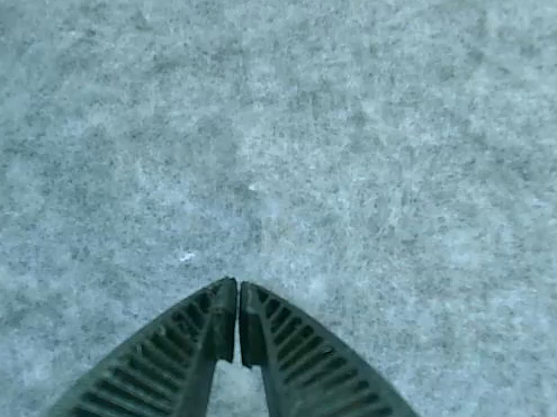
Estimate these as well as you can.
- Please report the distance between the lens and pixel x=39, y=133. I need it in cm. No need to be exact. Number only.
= 17
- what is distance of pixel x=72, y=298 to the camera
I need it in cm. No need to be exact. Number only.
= 15
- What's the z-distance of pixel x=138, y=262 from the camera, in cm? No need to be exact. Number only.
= 15
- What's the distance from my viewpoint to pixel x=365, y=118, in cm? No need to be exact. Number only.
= 16
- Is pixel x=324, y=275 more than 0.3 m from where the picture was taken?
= no
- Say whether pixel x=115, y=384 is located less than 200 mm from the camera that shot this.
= yes
